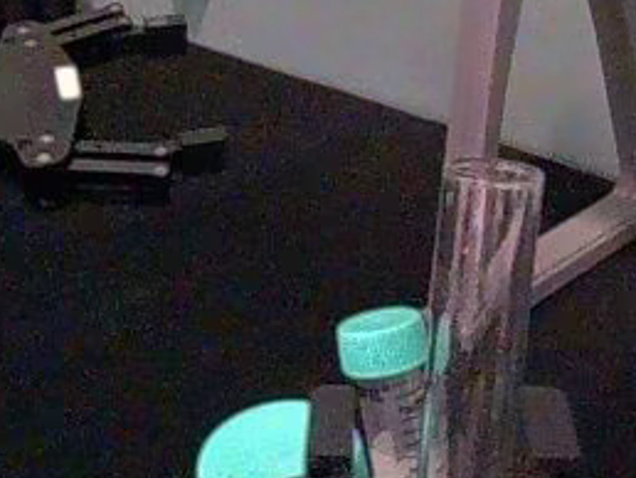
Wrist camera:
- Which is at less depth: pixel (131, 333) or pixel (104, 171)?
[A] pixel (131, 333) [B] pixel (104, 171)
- B
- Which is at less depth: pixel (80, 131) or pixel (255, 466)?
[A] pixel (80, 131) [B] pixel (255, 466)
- B
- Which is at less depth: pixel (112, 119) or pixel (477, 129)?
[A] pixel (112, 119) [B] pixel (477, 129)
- B
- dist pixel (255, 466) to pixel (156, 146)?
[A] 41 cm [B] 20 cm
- B
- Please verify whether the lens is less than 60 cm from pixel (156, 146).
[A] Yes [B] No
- A
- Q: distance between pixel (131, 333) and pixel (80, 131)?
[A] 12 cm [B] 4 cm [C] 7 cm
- A
